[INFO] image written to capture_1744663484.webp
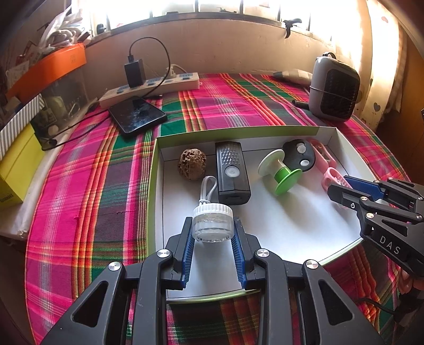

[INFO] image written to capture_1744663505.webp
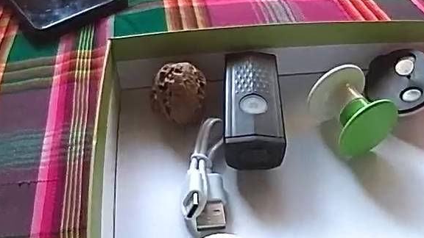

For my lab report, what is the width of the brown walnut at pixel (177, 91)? Around 1.0 inches.
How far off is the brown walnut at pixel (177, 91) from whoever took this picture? Around 8.2 inches.
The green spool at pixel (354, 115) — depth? Around 7.7 inches.
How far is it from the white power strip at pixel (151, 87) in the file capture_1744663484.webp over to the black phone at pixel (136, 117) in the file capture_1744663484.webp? Around 4.8 inches.
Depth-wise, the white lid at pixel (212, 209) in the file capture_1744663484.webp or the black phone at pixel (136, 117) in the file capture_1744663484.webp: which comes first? The white lid.
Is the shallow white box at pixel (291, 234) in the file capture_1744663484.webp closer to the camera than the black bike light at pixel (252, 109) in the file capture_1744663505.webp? Yes.
